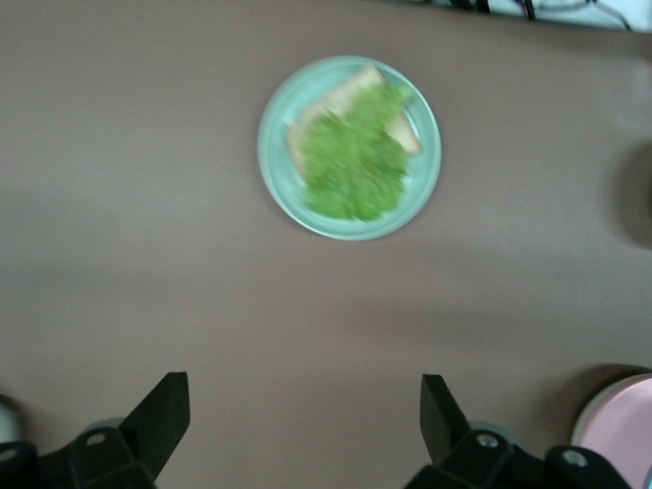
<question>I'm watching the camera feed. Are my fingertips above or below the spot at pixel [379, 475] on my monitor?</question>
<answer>The fingertips appear above the spot at pixel [379, 475] in the frame.</answer>
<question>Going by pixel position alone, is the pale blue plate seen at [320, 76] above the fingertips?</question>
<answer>Yes.</answer>
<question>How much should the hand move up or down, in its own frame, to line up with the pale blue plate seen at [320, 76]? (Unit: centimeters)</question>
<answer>You'd move 22.9 centimeters up.</answer>
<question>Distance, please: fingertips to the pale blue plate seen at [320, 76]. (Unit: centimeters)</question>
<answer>My estimate: 37.5 centimeters.</answer>
